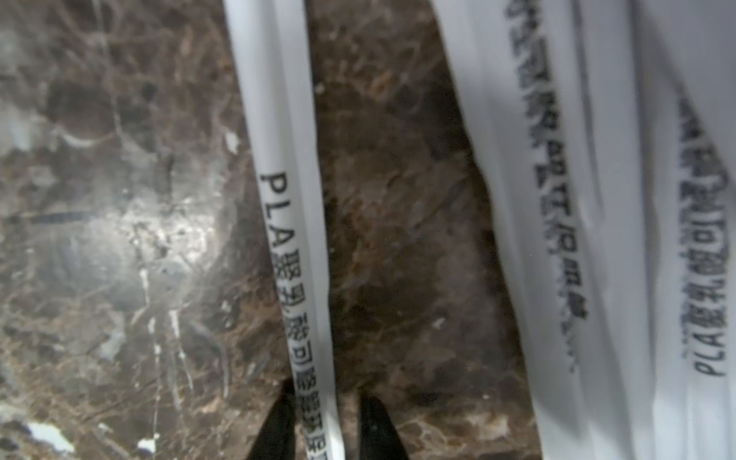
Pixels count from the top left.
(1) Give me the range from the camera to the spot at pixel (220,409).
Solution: 9.4 centimetres
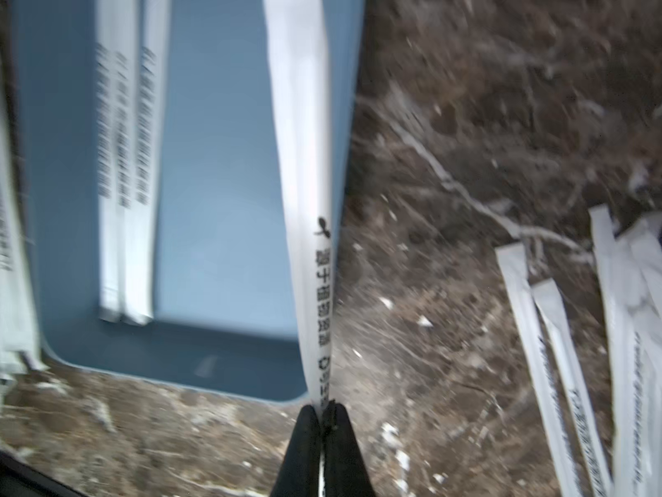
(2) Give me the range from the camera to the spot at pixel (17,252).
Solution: 20.7 centimetres
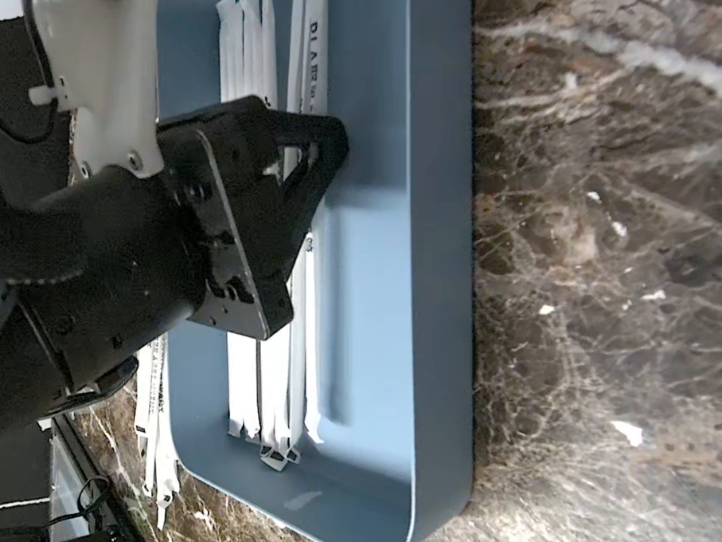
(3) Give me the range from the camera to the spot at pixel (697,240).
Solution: 16.9 centimetres
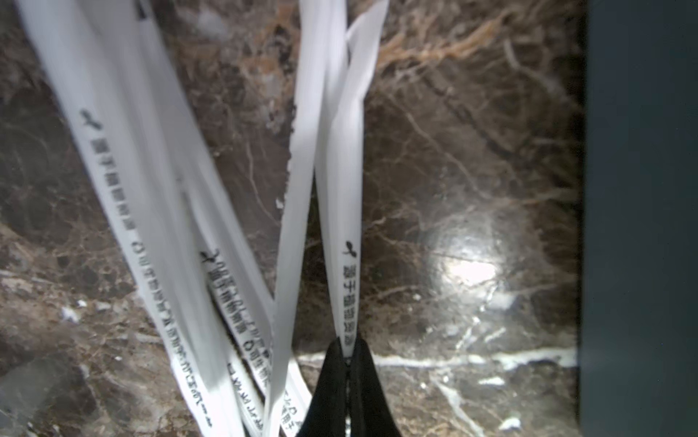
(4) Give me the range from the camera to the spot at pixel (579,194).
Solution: 7.1 centimetres
